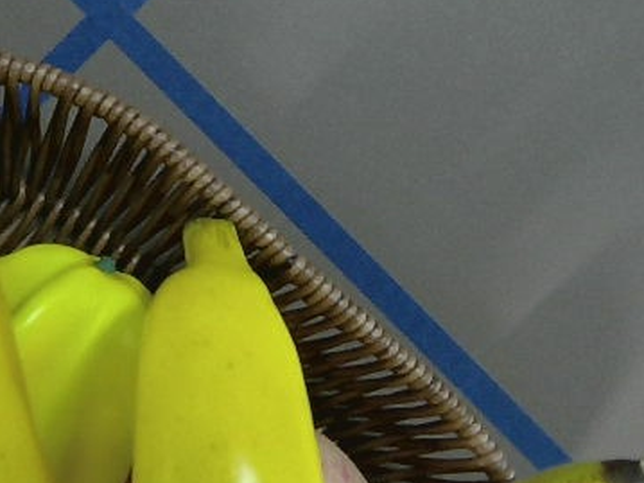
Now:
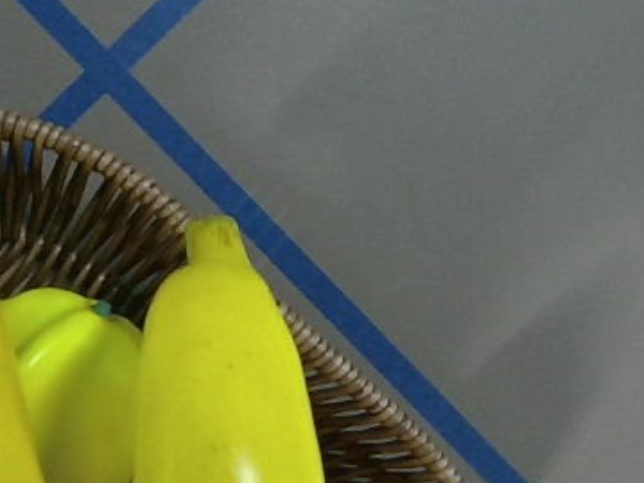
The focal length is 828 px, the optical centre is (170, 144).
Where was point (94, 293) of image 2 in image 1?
[98, 251]
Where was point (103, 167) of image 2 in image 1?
[104, 112]
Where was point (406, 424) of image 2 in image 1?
[435, 387]
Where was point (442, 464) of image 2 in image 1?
[474, 429]
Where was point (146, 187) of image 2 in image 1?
[151, 133]
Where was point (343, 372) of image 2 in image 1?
[367, 330]
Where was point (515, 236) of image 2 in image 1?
[550, 188]
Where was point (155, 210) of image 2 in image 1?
[161, 158]
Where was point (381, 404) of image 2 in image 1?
[408, 365]
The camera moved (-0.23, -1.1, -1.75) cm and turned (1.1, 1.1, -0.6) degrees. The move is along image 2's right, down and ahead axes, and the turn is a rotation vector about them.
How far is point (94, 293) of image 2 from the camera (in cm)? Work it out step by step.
Match in image 1: (98, 251)
Lens distortion: small
With the camera's turn undone = (98, 251) rotated by (-1.1, -1.1, 0.6) degrees = (81, 267)
Shift in y = 267 − 293 = -26 px
Pixels from centre = 267 − 144 = 123 px
Depth = (focal length × move down − pixels from centre × move ahead) ÷ shift = (828 × (-1.1) − 123 × (-1.75)) ÷ (-26) = (-910.8 − (-215.25)) ÷ (-26) = -695.55 ÷ (-26) = 26.8 cm
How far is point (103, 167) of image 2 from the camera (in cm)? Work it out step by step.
Match in image 1: (104, 112)
Lens distortion: small
With the camera's turn undone = (104, 112) rotated by (-1.1, -1.1, 0.6) degrees = (88, 127)
Shift in y = 127 − 167 = -40 px
Pixels from centre = 127 − 144 = -17 px
Depth = (focal length × move down − pixels from centre × move ahead) ÷ shift = (828 × (-1.1) − (-17) × (-1.75)) ÷ (-40) = (-910.8 − 29.75) ÷ (-40) = -940.55 ÷ (-40) = 23.5 cm
